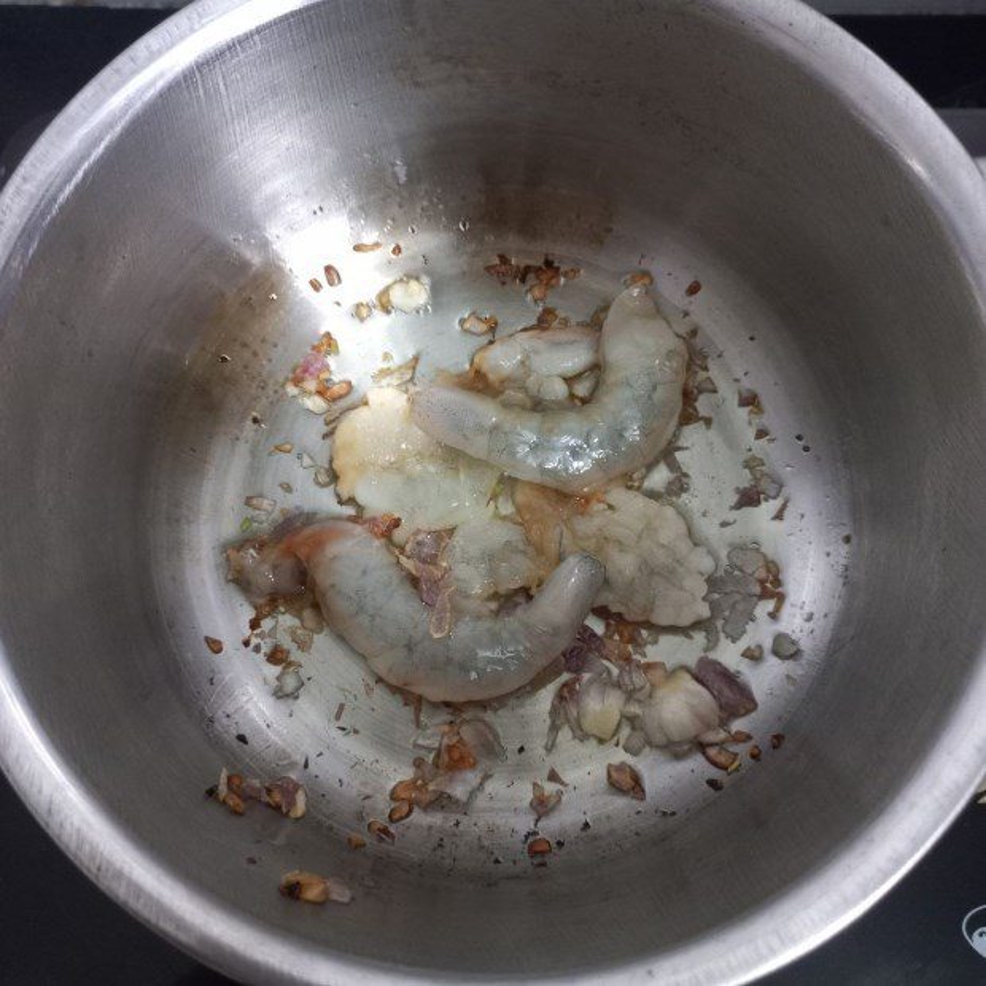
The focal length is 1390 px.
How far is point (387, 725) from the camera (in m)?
0.24
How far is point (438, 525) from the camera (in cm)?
24.8
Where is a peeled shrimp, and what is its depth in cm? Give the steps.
Position in the image: (403, 616)
Endpoints: (234, 571), (565, 648)
Apparent size = √((565 - 234)² + (648 - 571)²) = 340 px
Real size ≈ 5.8 cm
Depth = focal length · real size / apparent size = 1390 · 5.8 / 340 = 23.7 cm
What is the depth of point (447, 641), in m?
0.24
